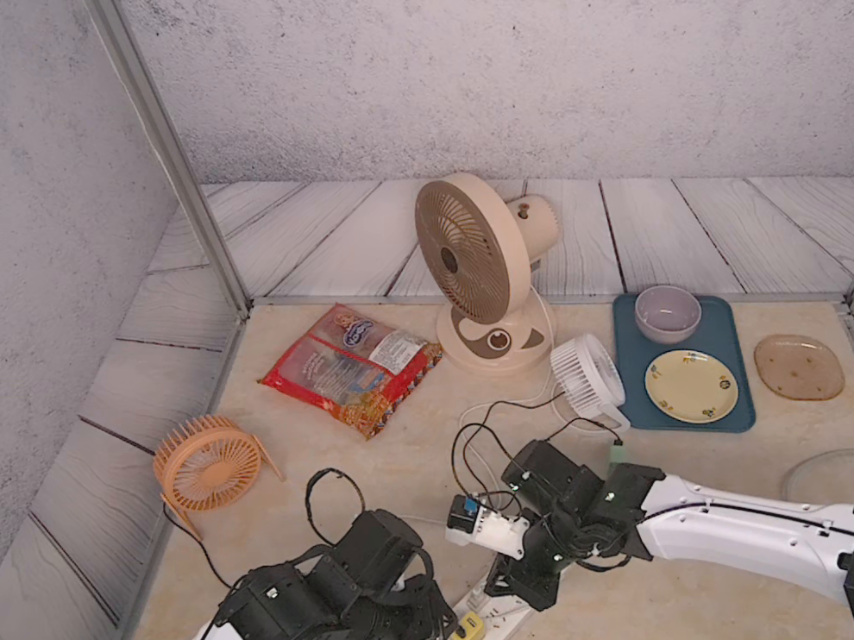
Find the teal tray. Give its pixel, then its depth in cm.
(703, 382), 109.5 cm
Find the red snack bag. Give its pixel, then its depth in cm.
(359, 370), 107.3 cm
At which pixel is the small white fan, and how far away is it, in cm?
(587, 373), 96.7 cm
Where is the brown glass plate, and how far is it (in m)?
(796, 367), 1.129 m
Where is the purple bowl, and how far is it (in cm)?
(666, 313), 116.7 cm
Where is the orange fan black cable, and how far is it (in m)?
(160, 502), 0.877 m
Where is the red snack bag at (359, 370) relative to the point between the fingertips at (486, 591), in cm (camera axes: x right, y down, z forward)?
-22.2, -25.5, 29.0
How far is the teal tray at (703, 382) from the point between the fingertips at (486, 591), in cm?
52.4
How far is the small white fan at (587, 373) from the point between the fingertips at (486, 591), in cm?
34.4
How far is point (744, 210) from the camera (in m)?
1.130
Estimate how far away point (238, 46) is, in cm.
91.4
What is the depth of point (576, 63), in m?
0.936
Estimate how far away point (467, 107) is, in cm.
98.5
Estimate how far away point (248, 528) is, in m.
0.941
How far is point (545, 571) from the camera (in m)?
0.706
